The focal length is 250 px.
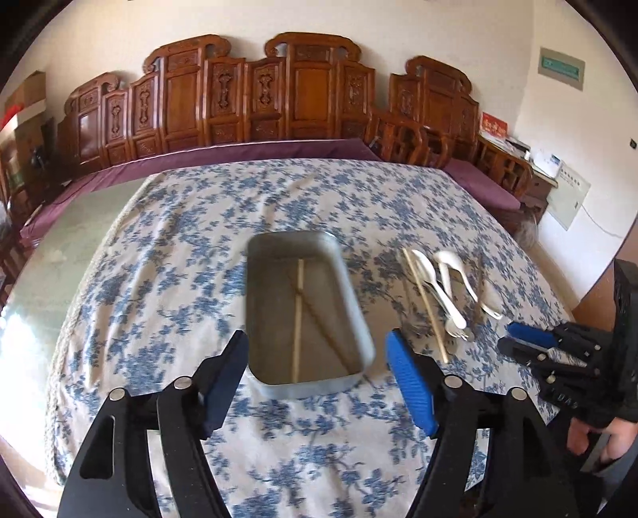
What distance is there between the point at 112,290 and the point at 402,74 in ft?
5.402

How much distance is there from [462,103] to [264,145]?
4.322ft

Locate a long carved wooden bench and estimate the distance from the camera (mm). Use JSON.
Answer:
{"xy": [255, 99], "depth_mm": 1023}

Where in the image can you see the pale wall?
(438, 28)

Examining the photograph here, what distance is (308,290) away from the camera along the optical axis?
33.4cm

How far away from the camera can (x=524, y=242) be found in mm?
1345

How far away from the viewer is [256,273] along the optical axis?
0.335m

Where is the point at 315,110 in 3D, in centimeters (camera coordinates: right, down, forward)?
(-1.7, -86.2, 110.9)

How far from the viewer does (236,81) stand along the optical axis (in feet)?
3.090

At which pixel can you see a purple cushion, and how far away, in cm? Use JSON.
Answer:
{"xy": [239, 153], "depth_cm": 97.9}

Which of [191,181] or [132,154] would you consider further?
[132,154]

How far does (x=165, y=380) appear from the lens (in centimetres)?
22.3

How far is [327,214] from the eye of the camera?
0.471 meters

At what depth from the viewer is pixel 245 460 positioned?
0.179m

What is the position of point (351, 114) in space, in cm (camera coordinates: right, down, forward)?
(18.0, -86.4, 114.5)

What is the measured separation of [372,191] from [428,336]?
38.7 cm

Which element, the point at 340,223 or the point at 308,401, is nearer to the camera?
the point at 308,401

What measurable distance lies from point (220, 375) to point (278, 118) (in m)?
1.335

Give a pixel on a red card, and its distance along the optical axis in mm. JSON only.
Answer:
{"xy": [495, 125], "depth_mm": 1199}

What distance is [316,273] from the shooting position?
35.7 centimetres

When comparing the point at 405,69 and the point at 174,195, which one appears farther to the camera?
the point at 405,69
